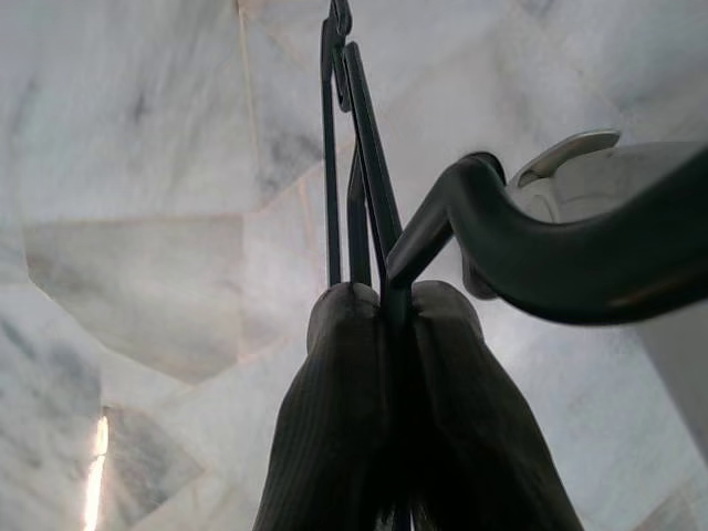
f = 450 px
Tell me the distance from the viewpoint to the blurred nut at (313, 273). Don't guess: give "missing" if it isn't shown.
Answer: missing
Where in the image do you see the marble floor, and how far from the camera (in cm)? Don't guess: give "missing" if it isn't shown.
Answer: (145, 133), 64.1cm
